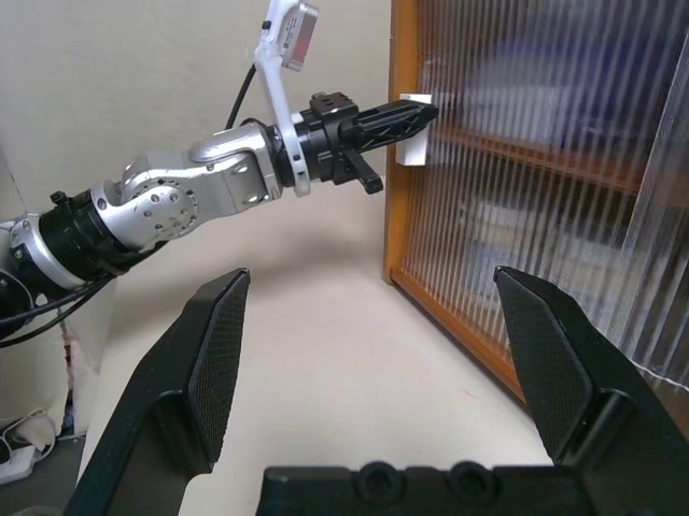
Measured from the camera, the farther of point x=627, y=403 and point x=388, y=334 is point x=388, y=334.
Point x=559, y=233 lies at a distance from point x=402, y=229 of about 14.9 centimetres.
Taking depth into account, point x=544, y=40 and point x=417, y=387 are 22.3 centimetres apart.
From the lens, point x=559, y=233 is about 23.1 centimetres away.
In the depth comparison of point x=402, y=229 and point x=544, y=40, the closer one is point x=544, y=40.
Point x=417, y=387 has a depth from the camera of 29.5 centimetres.
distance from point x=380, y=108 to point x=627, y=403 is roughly 27.9 centimetres
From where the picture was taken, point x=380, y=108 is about 31.0 centimetres away.
